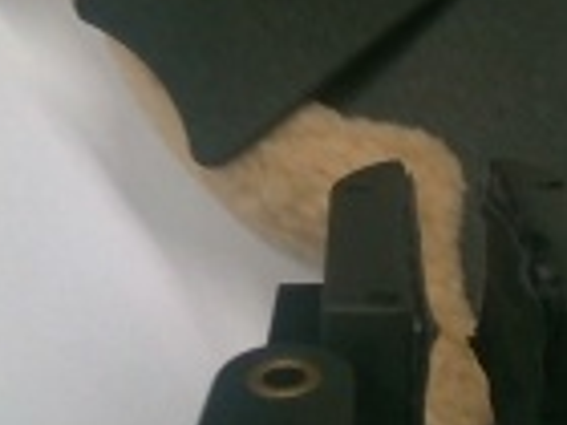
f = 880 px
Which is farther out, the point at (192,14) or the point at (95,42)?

point at (95,42)

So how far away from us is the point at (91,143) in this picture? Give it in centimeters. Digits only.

20.3

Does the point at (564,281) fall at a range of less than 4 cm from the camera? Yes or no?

No

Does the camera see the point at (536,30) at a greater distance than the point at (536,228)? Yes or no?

Yes

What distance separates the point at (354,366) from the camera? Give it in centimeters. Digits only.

7.7

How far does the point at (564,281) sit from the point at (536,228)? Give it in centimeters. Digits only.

1.0

